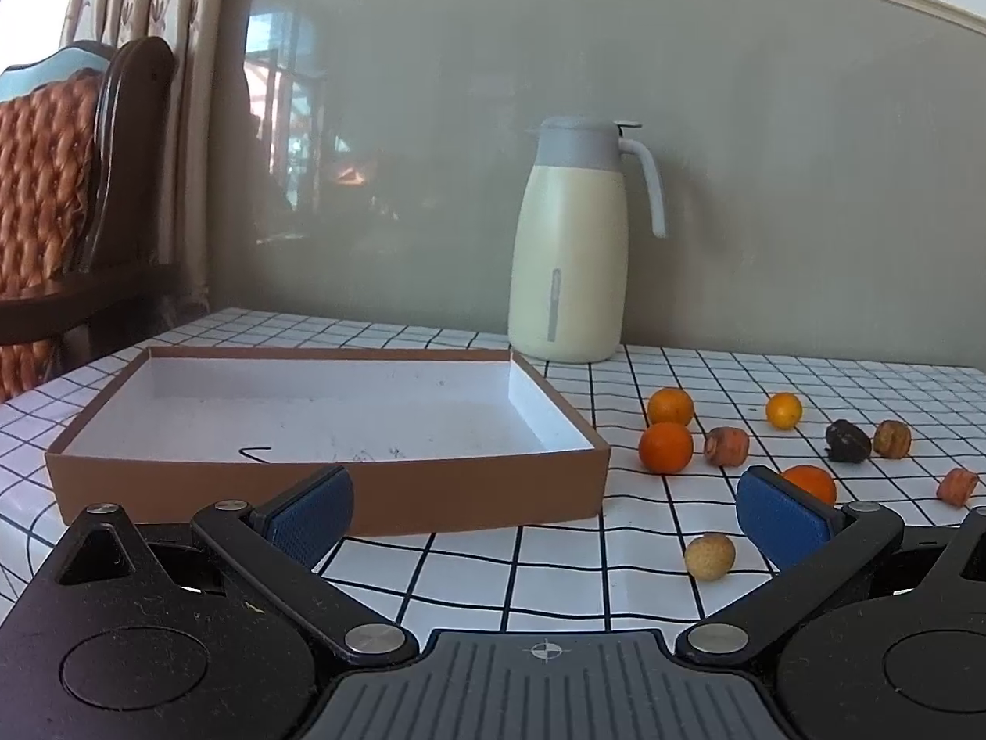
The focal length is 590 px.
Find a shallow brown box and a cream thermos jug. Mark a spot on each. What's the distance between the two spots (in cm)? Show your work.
Shallow brown box: pixel (445, 440), depth: about 42.9 cm
Cream thermos jug: pixel (571, 249), depth: about 62.9 cm
Difference across the image: about 19.7 cm
Depth difference = 62.9 - 42.9 = 20.0 cm
Straight-line distance = sqrt(difference across the image^2 + depth difference^2) = sqrt(19.7^2 + 20.0^2) = 28.1 cm
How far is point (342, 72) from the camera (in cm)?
73.6
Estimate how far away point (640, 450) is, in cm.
41.3
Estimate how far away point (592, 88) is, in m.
0.73
